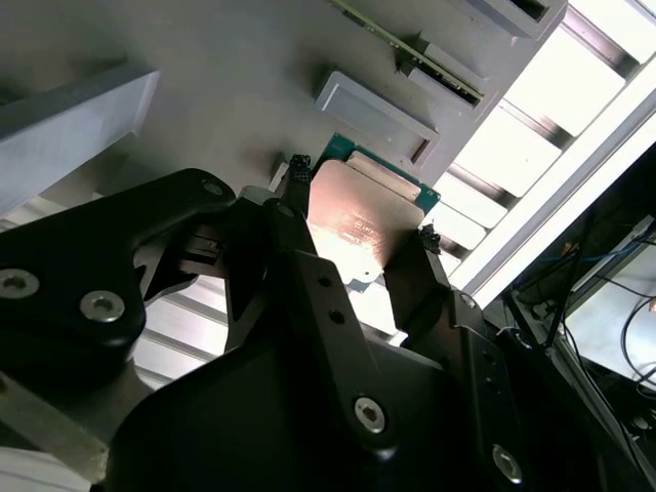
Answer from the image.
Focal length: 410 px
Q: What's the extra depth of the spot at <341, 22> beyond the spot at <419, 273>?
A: 1.4 inches
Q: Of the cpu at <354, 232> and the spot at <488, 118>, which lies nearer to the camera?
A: The cpu at <354, 232>
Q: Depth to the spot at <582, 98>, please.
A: 7.6 inches
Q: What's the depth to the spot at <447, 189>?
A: 8.6 inches
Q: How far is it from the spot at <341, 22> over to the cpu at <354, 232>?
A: 3.6 inches
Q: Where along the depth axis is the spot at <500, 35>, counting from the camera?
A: 6.8 inches
